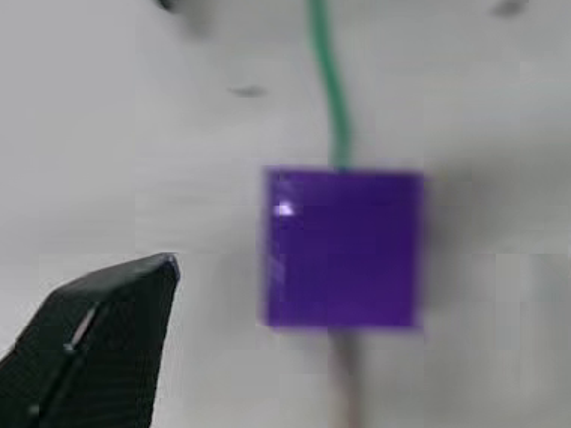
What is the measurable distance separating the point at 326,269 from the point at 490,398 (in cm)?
4.7

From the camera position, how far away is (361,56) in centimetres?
13.3

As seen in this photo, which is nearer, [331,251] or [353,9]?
[331,251]

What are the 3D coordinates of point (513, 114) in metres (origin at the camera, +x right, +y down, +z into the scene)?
(0.051, -0.022, 0.128)

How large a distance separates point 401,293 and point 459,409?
0.035 m

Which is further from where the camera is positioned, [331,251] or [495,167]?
[495,167]

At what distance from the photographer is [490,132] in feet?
0.419

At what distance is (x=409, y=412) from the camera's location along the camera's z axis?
119mm

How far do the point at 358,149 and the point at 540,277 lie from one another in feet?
0.157

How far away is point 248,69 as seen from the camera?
135 millimetres

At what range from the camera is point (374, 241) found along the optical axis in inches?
4.02

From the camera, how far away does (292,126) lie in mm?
132

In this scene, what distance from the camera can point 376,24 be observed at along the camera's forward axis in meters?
0.133

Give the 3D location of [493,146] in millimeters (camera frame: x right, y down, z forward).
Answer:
(46, -15, 127)

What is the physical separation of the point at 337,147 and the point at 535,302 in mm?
54

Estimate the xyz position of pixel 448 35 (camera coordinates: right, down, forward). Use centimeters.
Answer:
(3.7, -4.1, 13.1)

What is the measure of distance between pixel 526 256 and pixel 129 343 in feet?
0.275

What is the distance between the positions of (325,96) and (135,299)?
0.068 meters

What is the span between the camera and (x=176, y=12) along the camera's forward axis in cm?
13.7

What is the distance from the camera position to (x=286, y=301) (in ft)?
0.334
